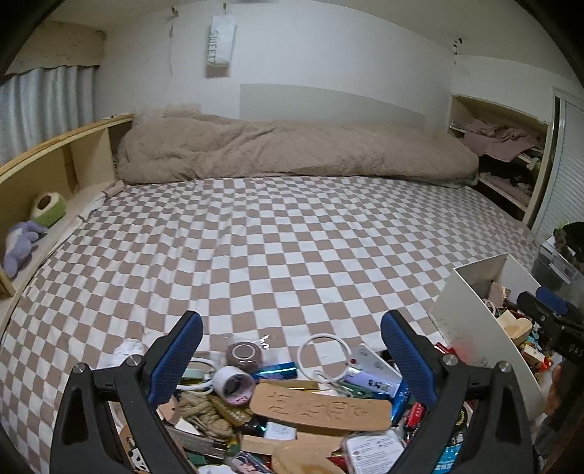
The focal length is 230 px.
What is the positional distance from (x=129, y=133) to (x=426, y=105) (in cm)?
166.5

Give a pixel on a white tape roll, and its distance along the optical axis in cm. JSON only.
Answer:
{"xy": [233, 384], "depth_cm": 22.5}

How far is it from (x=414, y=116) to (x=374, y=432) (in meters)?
1.540

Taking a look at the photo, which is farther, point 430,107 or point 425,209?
point 430,107

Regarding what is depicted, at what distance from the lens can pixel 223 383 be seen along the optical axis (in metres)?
0.205

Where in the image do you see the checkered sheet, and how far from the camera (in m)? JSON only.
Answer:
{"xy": [255, 237], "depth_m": 0.528}

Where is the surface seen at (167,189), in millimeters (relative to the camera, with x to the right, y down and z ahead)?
(-453, -228, 724)

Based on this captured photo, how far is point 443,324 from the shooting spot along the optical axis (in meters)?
0.319

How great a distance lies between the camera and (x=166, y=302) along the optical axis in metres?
0.354

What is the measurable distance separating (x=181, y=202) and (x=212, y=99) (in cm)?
65.1

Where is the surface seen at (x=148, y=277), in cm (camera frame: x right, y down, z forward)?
(-28.8, 5.5, 39.1)

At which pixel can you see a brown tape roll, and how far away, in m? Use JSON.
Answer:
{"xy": [244, 353], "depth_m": 0.268}

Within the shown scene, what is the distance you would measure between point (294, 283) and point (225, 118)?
34.57 inches

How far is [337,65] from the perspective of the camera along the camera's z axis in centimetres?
86.3

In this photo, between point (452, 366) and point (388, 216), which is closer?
point (452, 366)

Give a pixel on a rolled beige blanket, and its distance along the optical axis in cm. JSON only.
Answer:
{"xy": [292, 149], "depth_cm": 86.5}

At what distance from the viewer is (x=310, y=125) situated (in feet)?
3.073

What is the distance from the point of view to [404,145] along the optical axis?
2.947 feet

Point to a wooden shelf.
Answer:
(55, 164)

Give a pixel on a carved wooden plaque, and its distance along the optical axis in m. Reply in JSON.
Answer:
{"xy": [321, 408], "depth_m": 0.209}

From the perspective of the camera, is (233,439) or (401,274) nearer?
(233,439)

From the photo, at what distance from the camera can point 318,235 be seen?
54.9 cm

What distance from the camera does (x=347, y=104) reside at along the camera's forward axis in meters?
0.998
